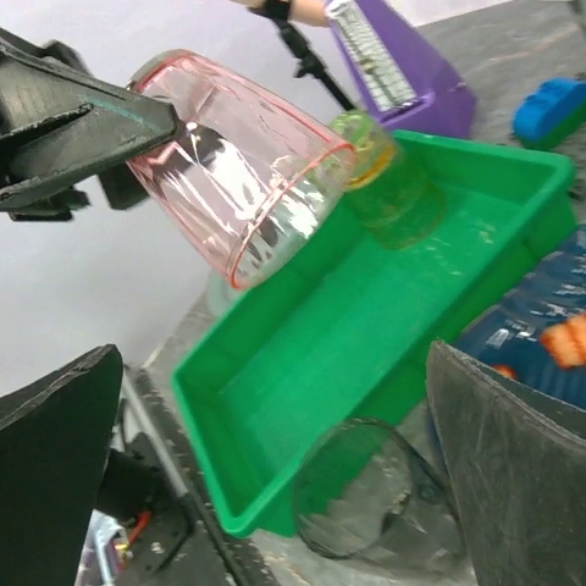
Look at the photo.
[request] What's the distance from the claw tips to the green tray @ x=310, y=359?
a: 15.4 in
b: 29.9 in
c: 8.0 in
[reply] a: 15.4 in
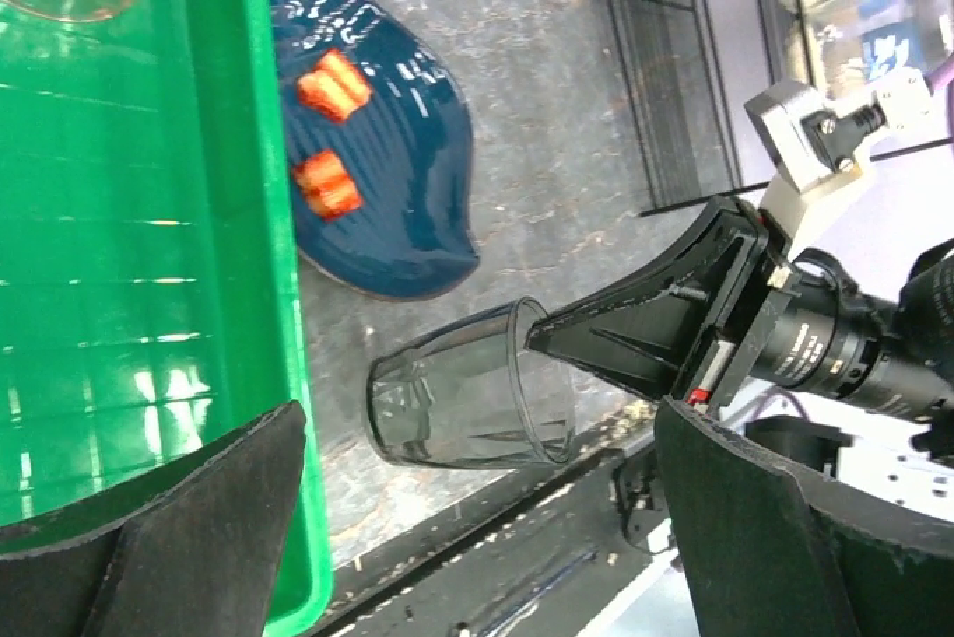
[request] What's the distance from the claw tips to the green tray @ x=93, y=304?
a: 13.9 in
b: 8.1 in
[reply] b: 8.1 in
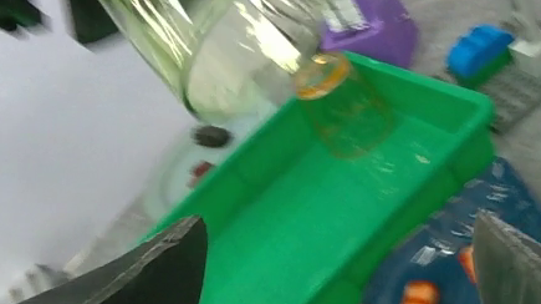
[request] What's the distance from the claw tips to the green tray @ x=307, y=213?
a: 16.2 in
b: 7.7 in
[reply] a: 16.2 in
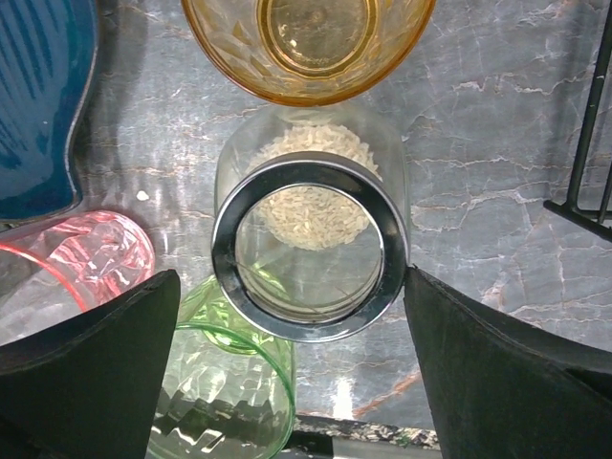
[request] What's the distance from the claw tips to the pink cup?
a: 6.4 in
b: 2.1 in
c: 3.7 in
[reply] a: 6.4 in
